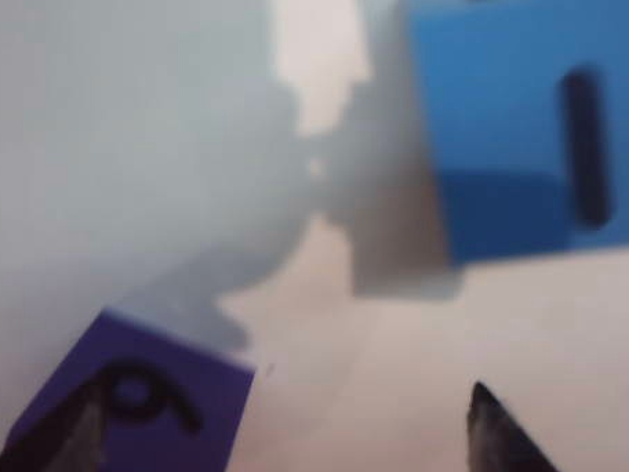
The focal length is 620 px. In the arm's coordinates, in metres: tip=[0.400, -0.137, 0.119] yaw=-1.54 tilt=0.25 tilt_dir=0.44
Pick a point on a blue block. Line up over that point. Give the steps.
Blue block: pixel (573, 77)
Spot straight below the gripper: (342, 212)
Offset right in the image ≈ 0.043 m
Offset up in the image ≈ 0.047 m
Image right, in the arm's axes = (cos(yaw), sin(yaw)) = (cos(-1.54), sin(-1.54)) = (0.031, -1.000)
Image up, in the arm's axes = (-sin(yaw), cos(yaw)) = (1.000, 0.031)
Move = offset right * image right + offset up * image up = 0.043 * (0.031, -1.000) + 0.047 * (1.000, 0.031) = (0.048, -0.042) m
Target = tip + move = (0.400, -0.137) + (0.048, -0.042) = (0.448, -0.179) m
Distance to move = sqrt(0.048^2 + (-0.042)^2) = 0.064 m
Lined up already (within 0.02 m)? 0.064 >= 0.02, so no
